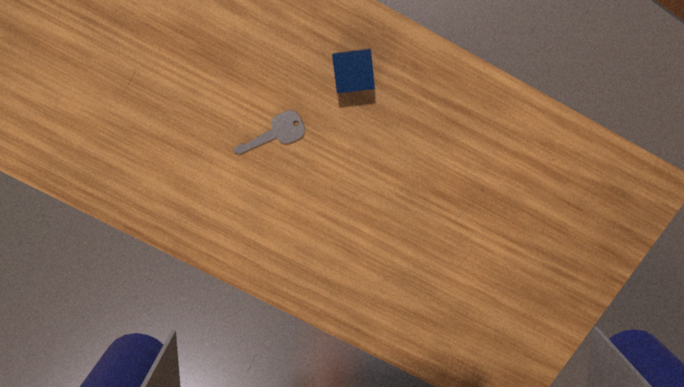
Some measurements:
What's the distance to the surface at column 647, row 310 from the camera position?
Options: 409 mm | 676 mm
409 mm
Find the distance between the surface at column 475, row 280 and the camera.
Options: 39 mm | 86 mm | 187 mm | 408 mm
408 mm
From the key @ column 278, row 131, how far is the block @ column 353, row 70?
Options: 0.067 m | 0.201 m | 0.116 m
0.067 m
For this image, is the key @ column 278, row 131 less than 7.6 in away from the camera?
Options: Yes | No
No
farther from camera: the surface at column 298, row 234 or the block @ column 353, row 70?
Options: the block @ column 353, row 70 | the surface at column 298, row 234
the surface at column 298, row 234
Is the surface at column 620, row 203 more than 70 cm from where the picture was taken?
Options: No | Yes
No
